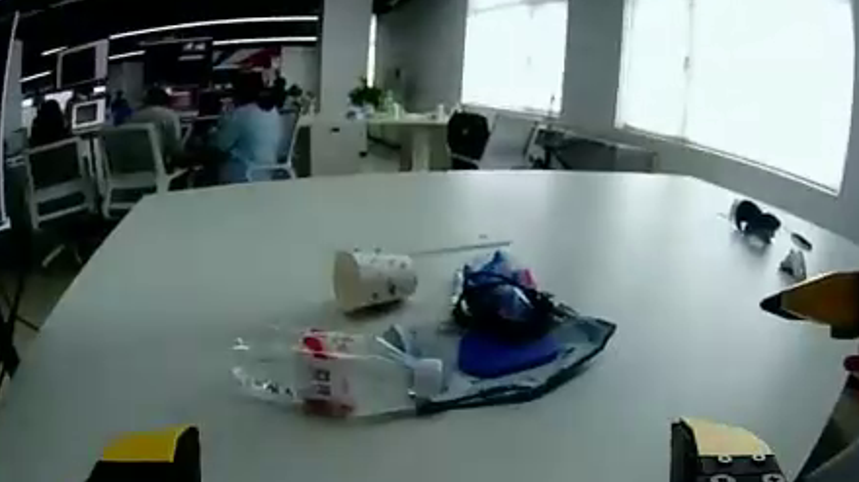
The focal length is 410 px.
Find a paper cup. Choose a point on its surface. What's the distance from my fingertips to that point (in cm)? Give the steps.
Where the fingertips would meet: pixel (416, 414), depth ≈ 12.4 cm
Paper cup: pixel (369, 278), depth ≈ 43.8 cm
Forward = object depth - fingertip depth = 43.8 - 12.4 = 31.4 cm
Right of the fingertips ≈ -5.5 cm
Down from the fingertips ≈ -2.6 cm
Straight-line distance = sqrt(forward^2 + right^2 + down^2) = sqrt(31.4^2 + (-5.5)^2 + (-2.6)^2) = 32.0 cm
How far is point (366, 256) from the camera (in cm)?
44.8
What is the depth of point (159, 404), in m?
0.292
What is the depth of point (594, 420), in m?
0.315
